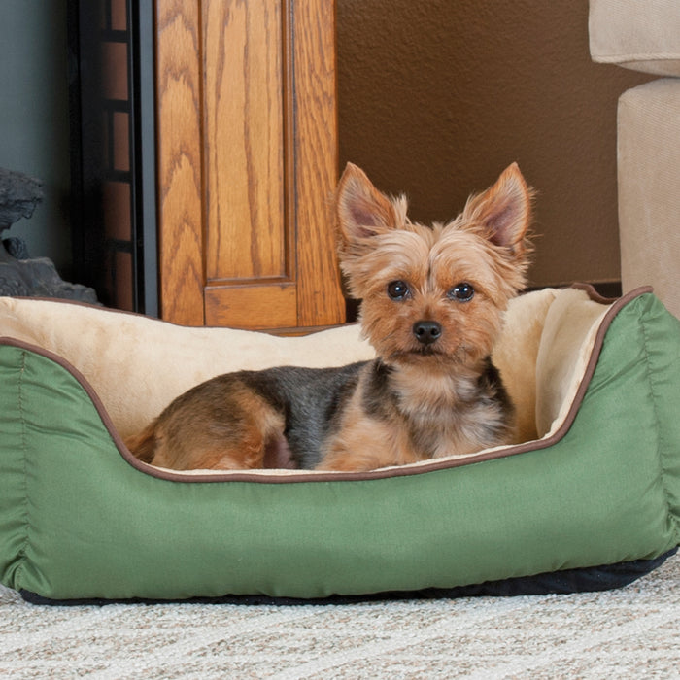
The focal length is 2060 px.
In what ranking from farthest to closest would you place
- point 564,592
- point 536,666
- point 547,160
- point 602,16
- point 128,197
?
point 547,160 → point 128,197 → point 602,16 → point 564,592 → point 536,666

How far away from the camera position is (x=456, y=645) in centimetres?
279

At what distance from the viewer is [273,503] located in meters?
2.98

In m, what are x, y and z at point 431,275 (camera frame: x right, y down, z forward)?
(0.17, -0.12, 3.88)

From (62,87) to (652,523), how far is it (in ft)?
12.1

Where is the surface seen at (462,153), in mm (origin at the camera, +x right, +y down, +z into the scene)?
(536, -811, 8969)

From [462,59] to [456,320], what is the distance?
5192 mm

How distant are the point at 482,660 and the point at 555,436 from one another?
0.57 metres

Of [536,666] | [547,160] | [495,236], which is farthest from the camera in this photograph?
[547,160]

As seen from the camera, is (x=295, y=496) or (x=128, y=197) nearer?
(x=295, y=496)

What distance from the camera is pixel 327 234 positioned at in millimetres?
5992

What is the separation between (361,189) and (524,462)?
1027 millimetres

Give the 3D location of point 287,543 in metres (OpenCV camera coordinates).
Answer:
(-0.08, 0.29, 2.94)

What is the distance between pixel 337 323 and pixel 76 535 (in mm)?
3175

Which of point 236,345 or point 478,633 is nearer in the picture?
point 478,633

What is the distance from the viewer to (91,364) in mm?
4669

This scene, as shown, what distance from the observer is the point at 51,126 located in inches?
252

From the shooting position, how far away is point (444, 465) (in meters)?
3.06

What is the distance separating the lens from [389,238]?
13.2 ft

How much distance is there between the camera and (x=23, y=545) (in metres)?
3.09

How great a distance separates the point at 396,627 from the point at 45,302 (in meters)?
1.86

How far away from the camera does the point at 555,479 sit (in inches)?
121

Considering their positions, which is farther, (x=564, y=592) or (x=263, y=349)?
(x=263, y=349)
